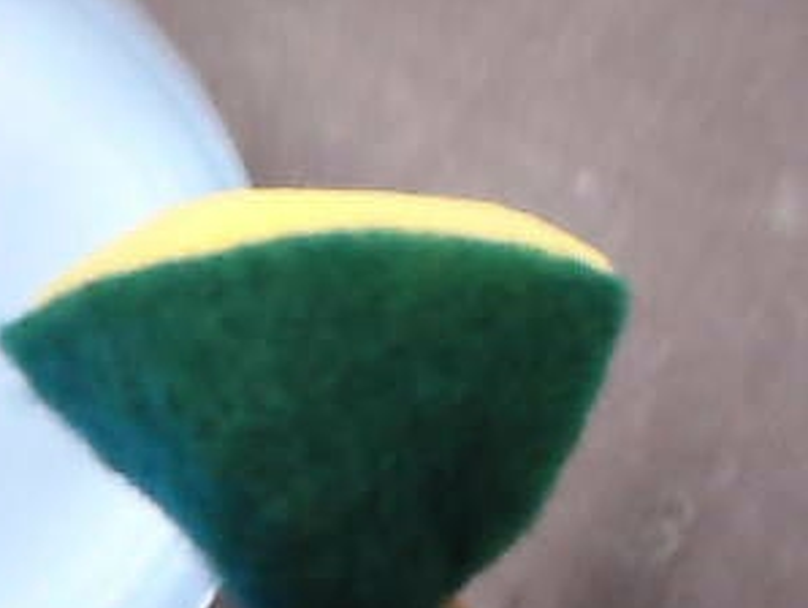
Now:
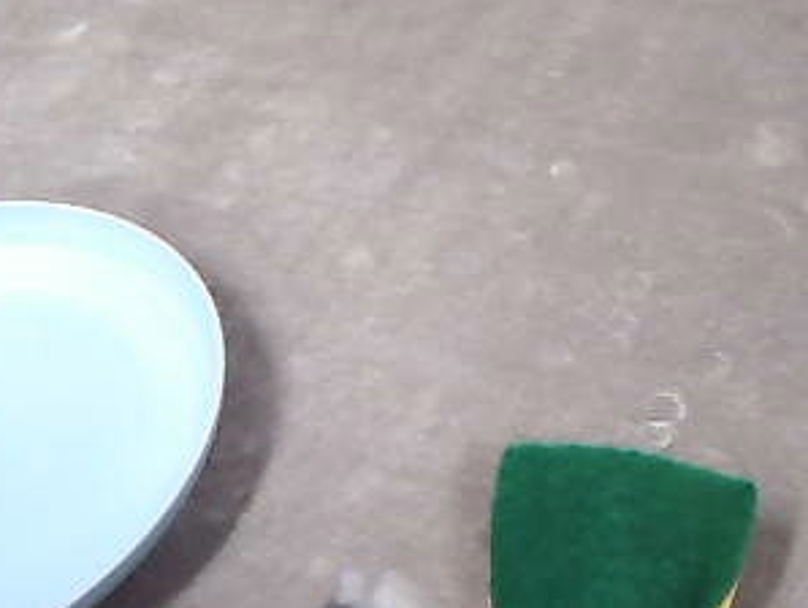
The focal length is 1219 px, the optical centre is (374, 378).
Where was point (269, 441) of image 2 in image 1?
hidden
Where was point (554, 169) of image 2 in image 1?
[578, 185]
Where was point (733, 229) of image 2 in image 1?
[749, 301]
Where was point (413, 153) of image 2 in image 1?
[431, 128]
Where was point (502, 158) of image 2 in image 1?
[526, 158]
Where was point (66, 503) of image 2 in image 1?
[60, 526]
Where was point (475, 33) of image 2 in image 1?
out of view
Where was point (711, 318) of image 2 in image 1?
[723, 406]
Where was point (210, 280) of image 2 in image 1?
hidden
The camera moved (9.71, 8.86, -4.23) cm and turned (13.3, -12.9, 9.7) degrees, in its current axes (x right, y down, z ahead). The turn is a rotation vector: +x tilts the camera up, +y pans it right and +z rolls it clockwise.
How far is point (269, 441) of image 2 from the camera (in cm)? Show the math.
Match in image 1: hidden, so can't triangulate
Estimated depth ≈ 38.8 cm
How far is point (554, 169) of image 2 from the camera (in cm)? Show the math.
Match in image 1: (578, 185)
Lens distortion: small
Corrected for the turn = (578, 185) rotated by (-13.3, 12.9, -9.7) degrees = (858, 409)
Shift in x = 858 - 554 = 304 px
Pixels from centre = 858 - 374 = 484 px
Depth = (focal length × move right - pixels from centre × move ahead) / shift = (1219 × 9.71 - 484 × (-4.23)) / 304 = (11836.49 - (-2047.32)) / 304 = 13883.81 / 304 = 45.7 cm
